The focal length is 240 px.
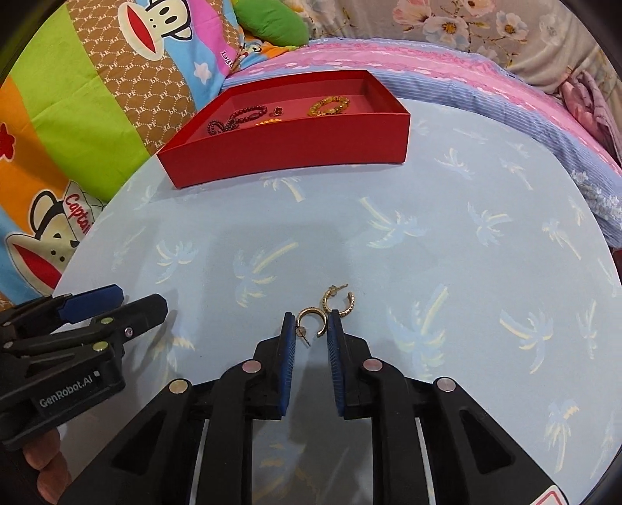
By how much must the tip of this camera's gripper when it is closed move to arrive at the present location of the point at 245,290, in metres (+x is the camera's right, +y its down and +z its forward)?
(-0.042, -0.018, 0.017)

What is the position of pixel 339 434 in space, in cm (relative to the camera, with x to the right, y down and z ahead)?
(1.3, 8.3, 9.3)

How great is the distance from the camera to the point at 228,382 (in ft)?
0.227

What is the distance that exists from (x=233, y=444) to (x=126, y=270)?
198 mm

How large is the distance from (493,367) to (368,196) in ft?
0.484

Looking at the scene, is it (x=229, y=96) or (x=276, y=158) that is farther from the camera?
(x=229, y=96)

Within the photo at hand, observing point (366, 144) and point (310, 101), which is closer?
point (366, 144)

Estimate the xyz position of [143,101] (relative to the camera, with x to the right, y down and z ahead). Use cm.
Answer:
(-28.6, -27.1, 26.5)

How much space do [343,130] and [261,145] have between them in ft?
0.235

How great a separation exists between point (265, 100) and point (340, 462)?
468mm

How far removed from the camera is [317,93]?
0.335 m

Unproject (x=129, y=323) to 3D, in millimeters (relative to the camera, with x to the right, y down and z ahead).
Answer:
(-94, 32, 94)

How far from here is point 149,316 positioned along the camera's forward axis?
0.369 feet

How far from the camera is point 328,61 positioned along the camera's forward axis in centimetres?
42.2

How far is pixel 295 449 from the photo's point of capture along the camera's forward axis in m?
0.091

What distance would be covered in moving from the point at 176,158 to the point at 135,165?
195mm

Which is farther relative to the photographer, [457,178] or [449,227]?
[457,178]

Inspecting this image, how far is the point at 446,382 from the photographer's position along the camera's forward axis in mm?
63

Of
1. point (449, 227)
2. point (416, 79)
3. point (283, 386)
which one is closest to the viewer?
point (283, 386)

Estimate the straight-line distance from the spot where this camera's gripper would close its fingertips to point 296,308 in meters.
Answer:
0.015

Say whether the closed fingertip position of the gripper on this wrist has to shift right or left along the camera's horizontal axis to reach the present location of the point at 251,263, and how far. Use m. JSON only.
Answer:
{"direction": "left", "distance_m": 0.041}

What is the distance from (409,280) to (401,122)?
0.423 ft

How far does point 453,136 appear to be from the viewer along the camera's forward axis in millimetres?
229

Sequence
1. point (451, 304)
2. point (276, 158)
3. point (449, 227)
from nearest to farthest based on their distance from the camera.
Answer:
1. point (451, 304)
2. point (449, 227)
3. point (276, 158)

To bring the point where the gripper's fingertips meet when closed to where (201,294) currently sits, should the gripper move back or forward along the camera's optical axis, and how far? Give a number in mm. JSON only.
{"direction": "forward", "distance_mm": 19}

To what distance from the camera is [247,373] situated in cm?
7.4

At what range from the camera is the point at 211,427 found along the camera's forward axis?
0.164ft
